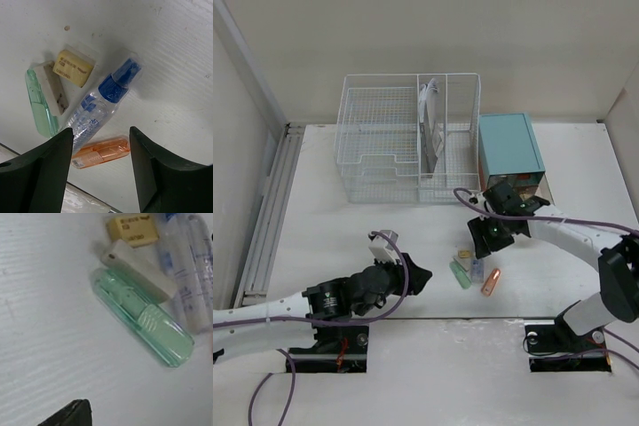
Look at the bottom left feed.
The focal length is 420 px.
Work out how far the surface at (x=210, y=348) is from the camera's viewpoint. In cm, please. 33.0
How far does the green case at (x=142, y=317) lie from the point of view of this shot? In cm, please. 29.0
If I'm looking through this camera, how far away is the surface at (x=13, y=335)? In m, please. 0.257
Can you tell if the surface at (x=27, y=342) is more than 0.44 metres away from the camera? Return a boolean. false
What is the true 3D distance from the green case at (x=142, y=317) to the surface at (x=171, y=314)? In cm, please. 3.8
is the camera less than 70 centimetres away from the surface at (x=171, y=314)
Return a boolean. true
